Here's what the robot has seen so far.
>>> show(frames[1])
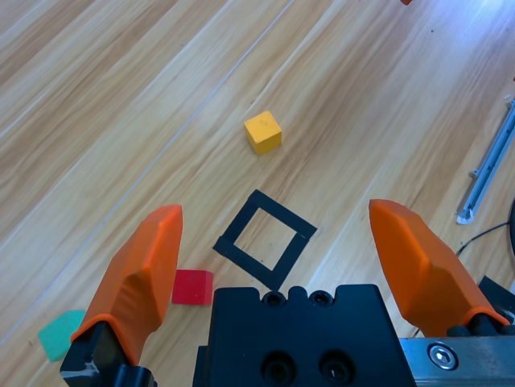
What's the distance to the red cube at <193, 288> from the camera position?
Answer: Around 372 mm
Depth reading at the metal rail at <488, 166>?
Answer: Around 427 mm
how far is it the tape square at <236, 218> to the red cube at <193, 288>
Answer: Around 112 mm
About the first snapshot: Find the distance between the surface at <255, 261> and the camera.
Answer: Around 418 mm
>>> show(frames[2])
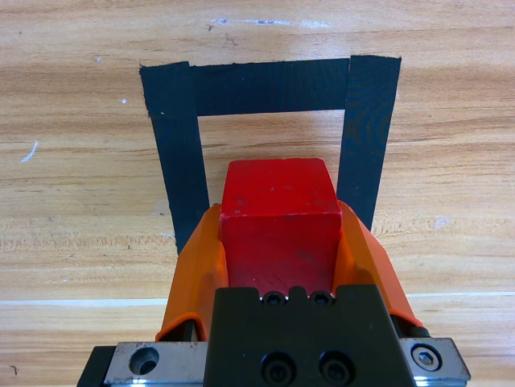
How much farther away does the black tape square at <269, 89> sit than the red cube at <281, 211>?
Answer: Around 24 mm
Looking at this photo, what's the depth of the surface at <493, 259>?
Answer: Around 172 mm
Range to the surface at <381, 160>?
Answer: Around 143 mm
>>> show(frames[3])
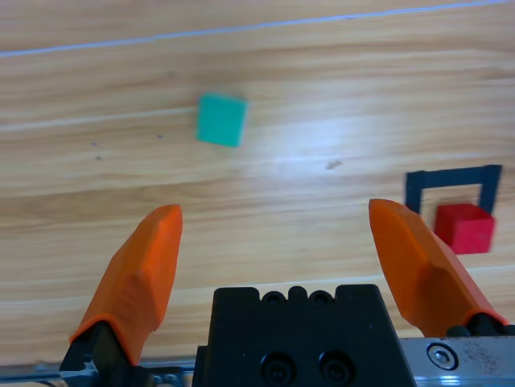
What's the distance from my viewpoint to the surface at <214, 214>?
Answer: Around 358 mm
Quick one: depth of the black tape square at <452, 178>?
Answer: Around 339 mm
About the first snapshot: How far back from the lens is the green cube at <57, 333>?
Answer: Around 365 mm
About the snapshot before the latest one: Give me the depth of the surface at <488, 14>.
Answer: Around 114 mm
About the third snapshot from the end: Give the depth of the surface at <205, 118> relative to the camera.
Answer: Around 497 mm
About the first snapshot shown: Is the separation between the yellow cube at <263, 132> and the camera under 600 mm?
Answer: Yes
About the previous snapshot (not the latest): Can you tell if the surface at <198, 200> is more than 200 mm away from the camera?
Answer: No
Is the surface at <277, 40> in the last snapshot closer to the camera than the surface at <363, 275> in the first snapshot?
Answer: Yes
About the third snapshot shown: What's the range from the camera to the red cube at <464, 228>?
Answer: Around 316 mm
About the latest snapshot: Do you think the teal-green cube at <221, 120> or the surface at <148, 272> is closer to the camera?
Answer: The surface at <148, 272>
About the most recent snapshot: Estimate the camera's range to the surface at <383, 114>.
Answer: Around 315 mm
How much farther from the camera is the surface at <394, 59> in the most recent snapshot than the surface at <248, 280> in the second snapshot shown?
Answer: 178 mm
